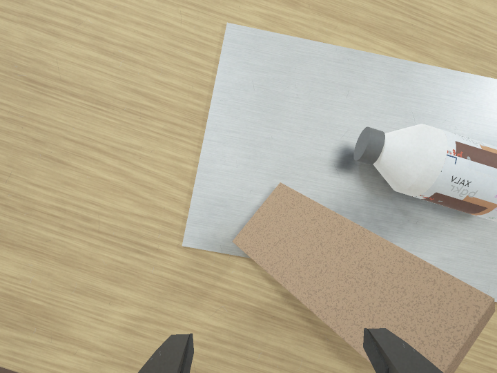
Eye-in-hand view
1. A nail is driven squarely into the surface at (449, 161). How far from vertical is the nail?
6°
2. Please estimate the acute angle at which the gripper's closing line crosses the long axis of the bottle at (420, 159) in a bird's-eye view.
18°
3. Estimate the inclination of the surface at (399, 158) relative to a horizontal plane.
40°
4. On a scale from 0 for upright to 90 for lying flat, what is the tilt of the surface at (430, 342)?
44°
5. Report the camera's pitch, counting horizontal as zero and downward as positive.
83°
